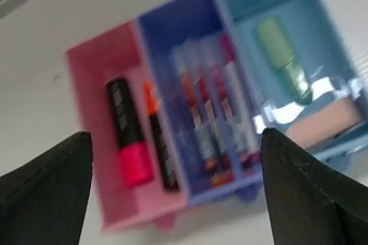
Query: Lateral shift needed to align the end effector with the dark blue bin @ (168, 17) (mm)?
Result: Left by 14 mm.
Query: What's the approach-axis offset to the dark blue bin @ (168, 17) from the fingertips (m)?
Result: Approx. 0.206 m.
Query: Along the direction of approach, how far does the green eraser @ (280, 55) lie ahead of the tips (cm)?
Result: Approx. 18.1 cm.
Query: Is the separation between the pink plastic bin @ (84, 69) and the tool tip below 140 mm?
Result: No.
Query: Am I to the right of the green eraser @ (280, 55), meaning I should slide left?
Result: No.
